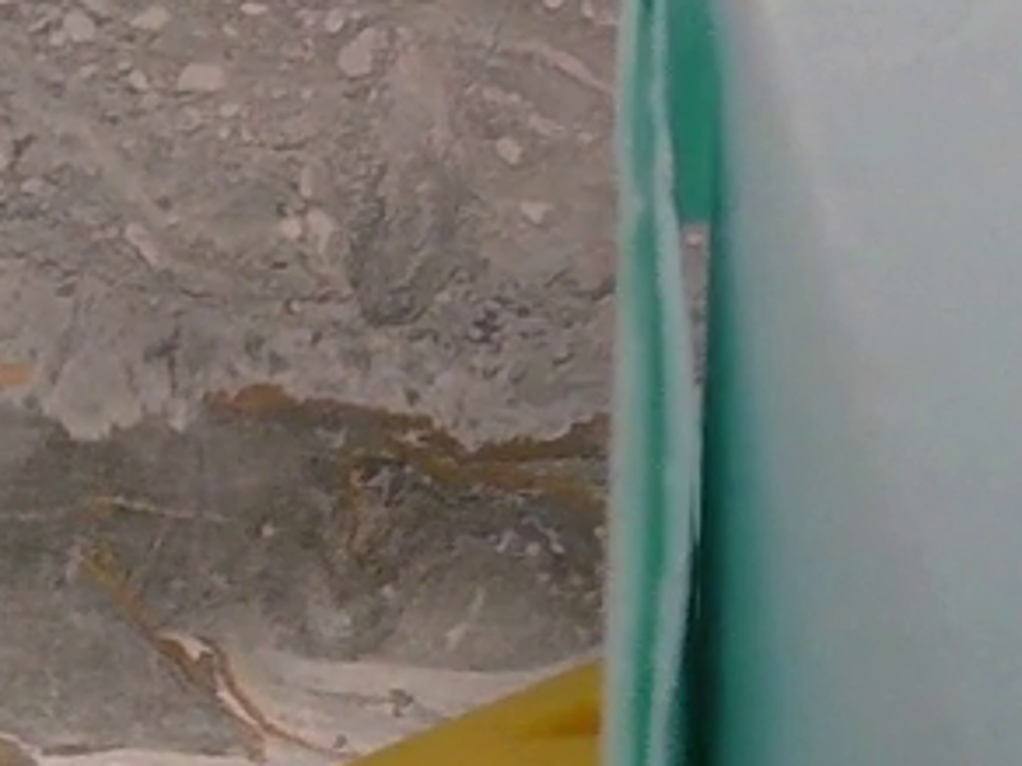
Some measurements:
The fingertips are 5 centimeters off the floor.
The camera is 15 centimeters above the floor.
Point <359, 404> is 0 centimeters above the floor.
